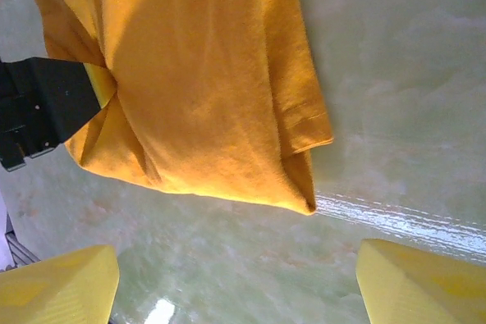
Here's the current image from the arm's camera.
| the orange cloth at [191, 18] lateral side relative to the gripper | left |
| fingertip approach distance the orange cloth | 11.3cm |
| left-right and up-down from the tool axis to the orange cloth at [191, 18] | left: 2.3cm; up: 5.5cm |
